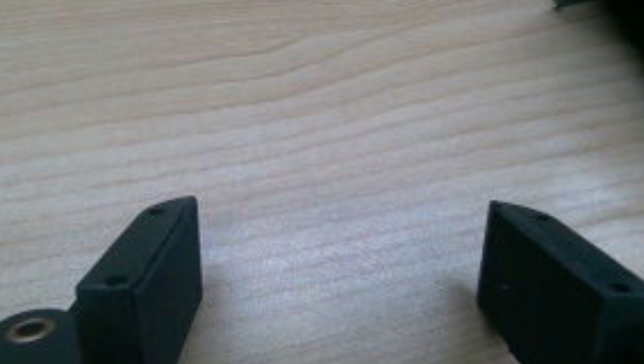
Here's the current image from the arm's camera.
The range from the camera to the spot at pixel (392, 58) is 149 mm.
The direct distance between the spot at pixel (180, 310) and the spot at pixel (333, 64) works out to 91 mm.
Relative to the camera, the spot at pixel (137, 224) sits at a depth of 81 mm.
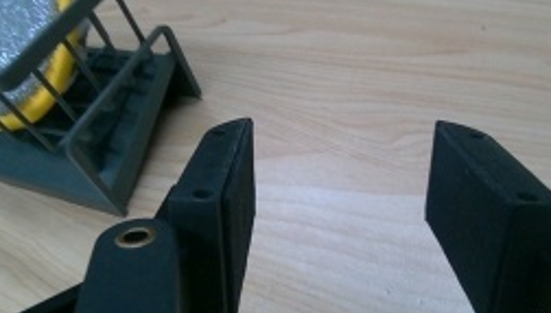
The range from the camera to the spot at pixel (416, 123) is 252 mm.
The direct distance between the spot at pixel (396, 169) and the spot at pixel (283, 285) works out to 80 mm.
Relative to the camera, the spot at pixel (283, 285) sits at a depth of 218 mm.
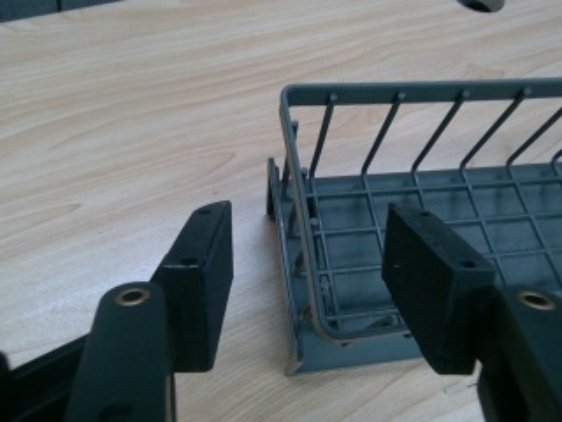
The range from the camera to the spot at pixel (255, 341) is 198 mm.
The direct distance between the spot at pixel (255, 341) and the spot at pixel (165, 187) works out to 107 mm.
Relative to the camera, the spot at pixel (424, 185) sits at a depth of 231 mm.
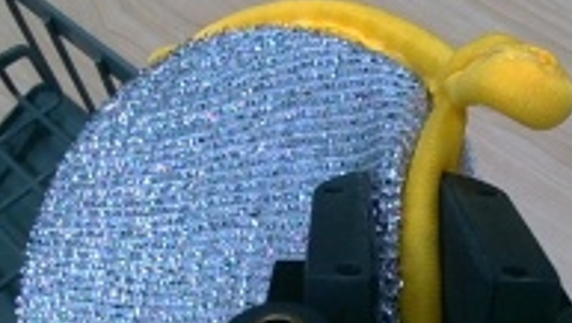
The range from the camera to the spot at pixel (508, 152) is 284 mm.
The direct distance between the spot at pixel (161, 235) and the spot at pixel (194, 173) works out to 13 mm.
Relative to the camera, the spot at pixel (247, 176) sits at a depth of 110 mm.
